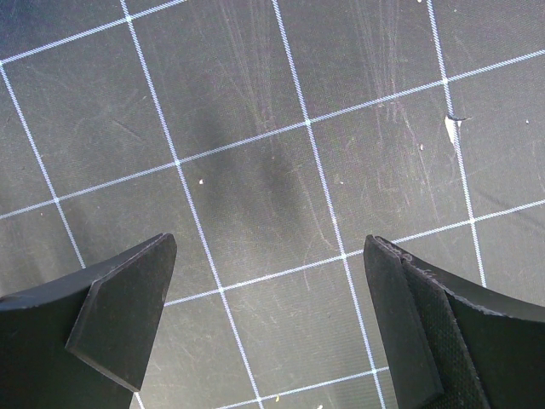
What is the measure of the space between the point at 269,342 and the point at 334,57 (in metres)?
0.232

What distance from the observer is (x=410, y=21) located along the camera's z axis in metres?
0.235

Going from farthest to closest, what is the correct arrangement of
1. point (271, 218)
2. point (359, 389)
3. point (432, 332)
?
point (359, 389)
point (271, 218)
point (432, 332)

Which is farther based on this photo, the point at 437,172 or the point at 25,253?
the point at 25,253

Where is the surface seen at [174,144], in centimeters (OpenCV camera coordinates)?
(-7.6, -4.6, 25.5)

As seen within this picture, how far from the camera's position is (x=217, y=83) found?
0.807 feet

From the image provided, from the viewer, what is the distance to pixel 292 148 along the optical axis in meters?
0.253

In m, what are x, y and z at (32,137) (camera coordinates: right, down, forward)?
(-0.187, -0.052, 0.256)

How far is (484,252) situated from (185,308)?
0.248 metres

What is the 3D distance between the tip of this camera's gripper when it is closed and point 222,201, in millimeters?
120

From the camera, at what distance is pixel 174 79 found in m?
0.246

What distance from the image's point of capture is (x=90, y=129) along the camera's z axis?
0.834 feet

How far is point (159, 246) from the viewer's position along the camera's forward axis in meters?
0.132

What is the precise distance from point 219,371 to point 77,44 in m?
0.285

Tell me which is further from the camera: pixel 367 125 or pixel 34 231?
pixel 34 231

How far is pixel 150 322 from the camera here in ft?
0.403

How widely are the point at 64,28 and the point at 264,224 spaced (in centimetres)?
20.7

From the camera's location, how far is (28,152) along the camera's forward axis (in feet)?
0.848

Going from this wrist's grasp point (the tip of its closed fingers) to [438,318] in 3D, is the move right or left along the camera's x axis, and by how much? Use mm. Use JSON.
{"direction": "right", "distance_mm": 44}

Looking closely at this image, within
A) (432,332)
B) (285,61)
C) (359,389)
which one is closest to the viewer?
(432,332)

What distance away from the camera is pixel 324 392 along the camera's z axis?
0.290m

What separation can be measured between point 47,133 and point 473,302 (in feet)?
0.969

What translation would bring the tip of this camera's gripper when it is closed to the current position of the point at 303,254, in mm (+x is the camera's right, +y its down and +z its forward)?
(27, 22, 118)

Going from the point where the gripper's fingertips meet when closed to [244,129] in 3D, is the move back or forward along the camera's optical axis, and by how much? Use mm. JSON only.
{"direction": "forward", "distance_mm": 102}

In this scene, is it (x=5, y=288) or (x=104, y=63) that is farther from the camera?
(x=5, y=288)

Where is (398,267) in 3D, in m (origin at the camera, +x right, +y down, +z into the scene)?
(0.041, 0.021, 0.110)
